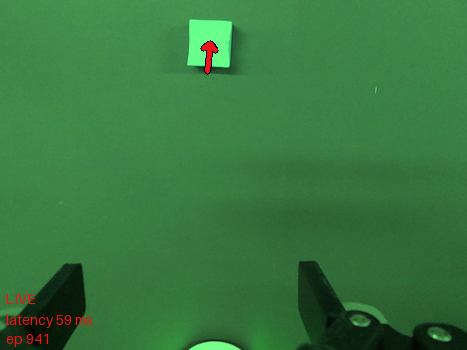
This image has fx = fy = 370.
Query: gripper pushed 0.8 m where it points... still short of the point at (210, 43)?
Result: no
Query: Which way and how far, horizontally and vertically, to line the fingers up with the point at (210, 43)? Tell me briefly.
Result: Roughly 0.002 m right and 0.174 m up.
